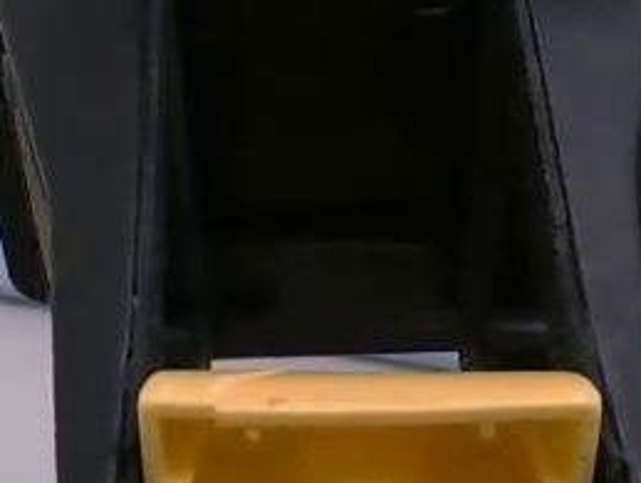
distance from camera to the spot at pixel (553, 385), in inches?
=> 2.6 in
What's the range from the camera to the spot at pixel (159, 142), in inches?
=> 3.5 in
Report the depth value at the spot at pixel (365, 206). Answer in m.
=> 0.135 m
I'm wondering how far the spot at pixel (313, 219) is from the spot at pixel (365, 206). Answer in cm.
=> 0.7 cm
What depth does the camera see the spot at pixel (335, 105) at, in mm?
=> 127 mm
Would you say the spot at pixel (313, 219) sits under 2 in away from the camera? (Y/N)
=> N
